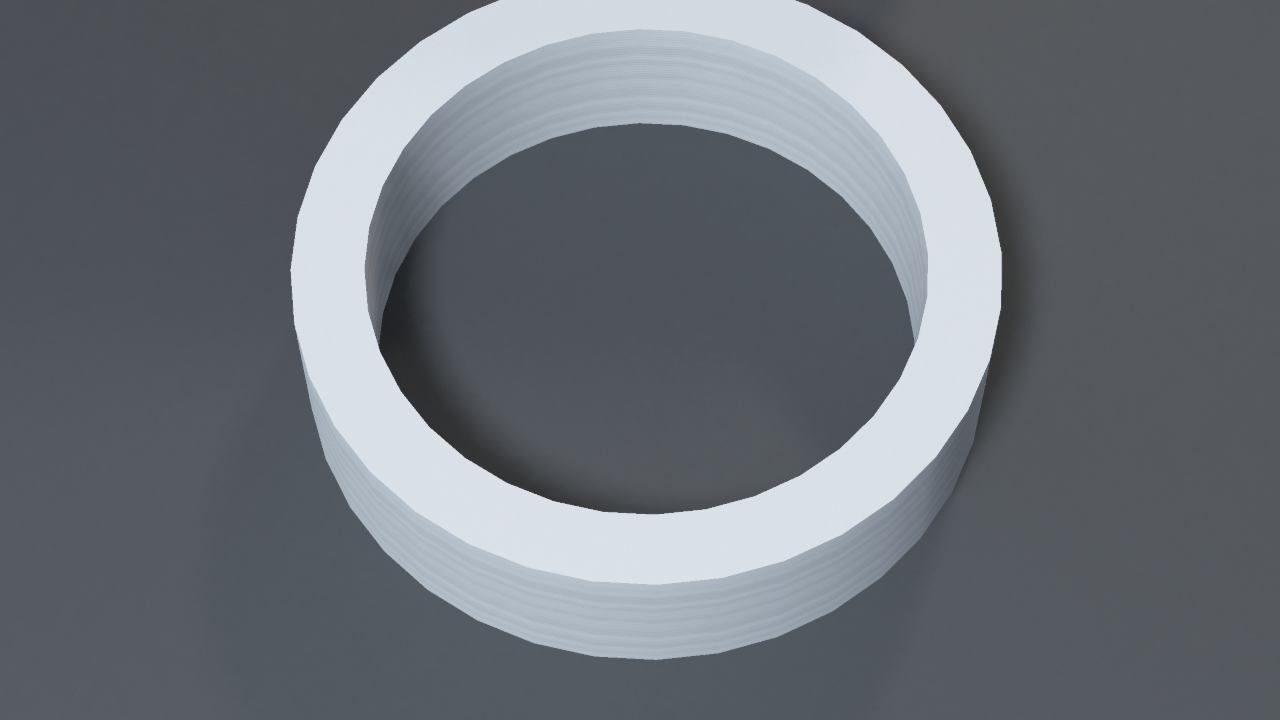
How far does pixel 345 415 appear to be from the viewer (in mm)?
402

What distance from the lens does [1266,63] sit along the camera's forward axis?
45.8cm

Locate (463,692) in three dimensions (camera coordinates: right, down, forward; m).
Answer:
(-0.024, 0.044, 0.409)

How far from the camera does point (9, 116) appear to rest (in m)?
0.45

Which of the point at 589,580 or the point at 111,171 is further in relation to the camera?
the point at 111,171

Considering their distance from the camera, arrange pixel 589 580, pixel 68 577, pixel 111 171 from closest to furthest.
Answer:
pixel 589 580 < pixel 68 577 < pixel 111 171

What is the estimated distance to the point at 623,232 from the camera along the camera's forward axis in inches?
17.47

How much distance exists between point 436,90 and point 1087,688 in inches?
4.77

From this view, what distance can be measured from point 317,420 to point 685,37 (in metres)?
0.07

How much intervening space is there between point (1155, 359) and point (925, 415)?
0.05m

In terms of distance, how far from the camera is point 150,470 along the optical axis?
16.75 inches

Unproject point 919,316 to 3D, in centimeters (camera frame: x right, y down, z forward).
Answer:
(3.9, -0.6, 42.6)

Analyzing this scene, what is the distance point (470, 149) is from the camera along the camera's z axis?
17.38 inches

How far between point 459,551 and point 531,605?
0.041 feet

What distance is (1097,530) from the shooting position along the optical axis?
0.42 meters

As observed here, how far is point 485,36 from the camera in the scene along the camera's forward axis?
431mm

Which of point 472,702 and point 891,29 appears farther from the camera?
point 891,29

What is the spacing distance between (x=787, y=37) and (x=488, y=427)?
69 mm

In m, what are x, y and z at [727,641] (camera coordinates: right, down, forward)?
(0.012, 0.038, 0.409)

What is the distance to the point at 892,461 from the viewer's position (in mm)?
399

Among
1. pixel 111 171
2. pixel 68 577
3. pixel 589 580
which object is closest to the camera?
pixel 589 580

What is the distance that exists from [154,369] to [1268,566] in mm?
157
